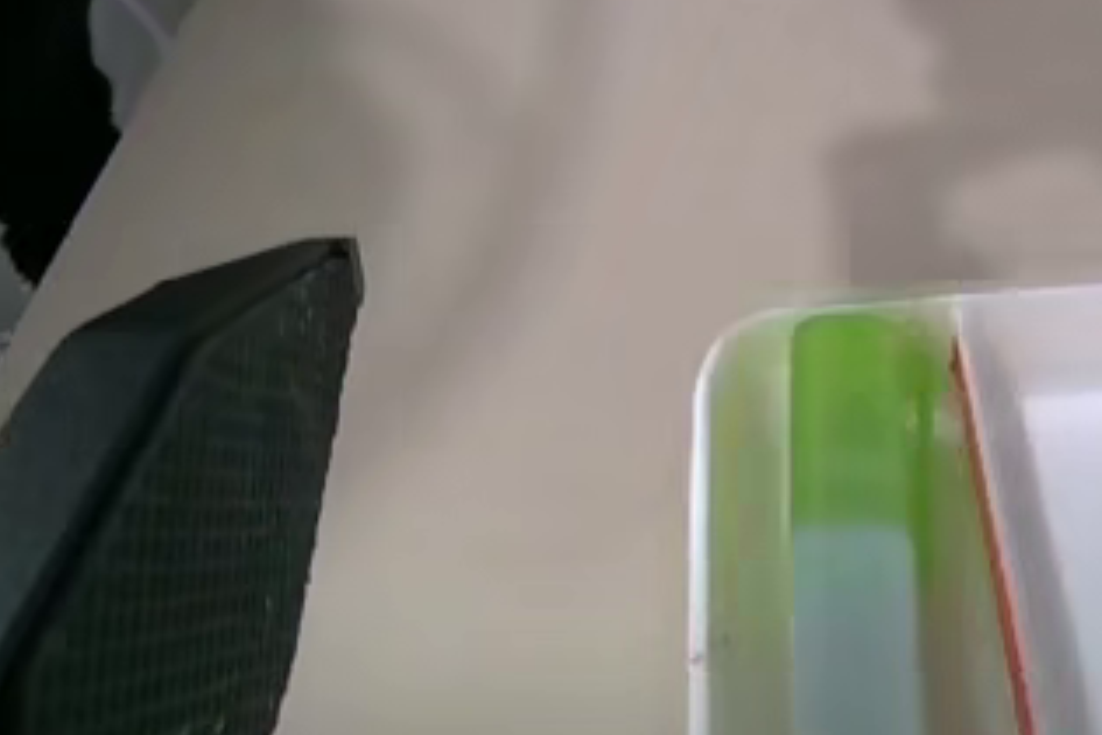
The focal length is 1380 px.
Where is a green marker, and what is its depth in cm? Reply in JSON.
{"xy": [865, 369], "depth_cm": 21.0}
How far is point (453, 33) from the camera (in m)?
0.29
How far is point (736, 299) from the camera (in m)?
0.23
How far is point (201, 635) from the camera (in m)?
0.07
